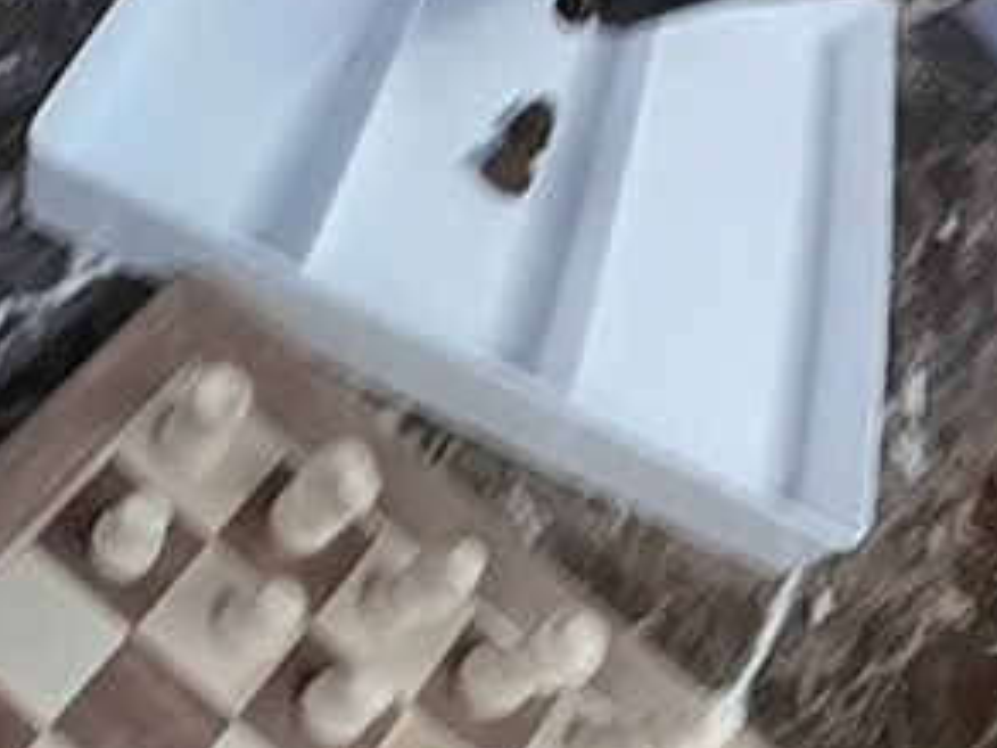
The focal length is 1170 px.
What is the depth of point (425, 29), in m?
0.400
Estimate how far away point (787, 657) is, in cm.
33.6
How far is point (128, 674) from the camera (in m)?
0.252
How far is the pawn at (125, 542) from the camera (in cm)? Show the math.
Real span ~ 2.3 cm
Edge pixels: (110, 582), (147, 490)
Span in the image = sqrt((147 - 110)**2 + (582 - 490)**2) = 99 px
Depth = focal length * real span / span in the image = 1170 * 2.3 / 99 = 27.2 cm
